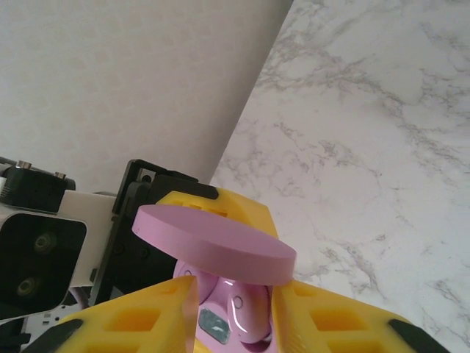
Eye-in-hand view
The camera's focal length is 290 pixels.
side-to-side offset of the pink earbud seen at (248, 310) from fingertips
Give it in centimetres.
0.4 centimeters to the right
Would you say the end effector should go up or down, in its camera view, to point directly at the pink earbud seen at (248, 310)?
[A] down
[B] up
A
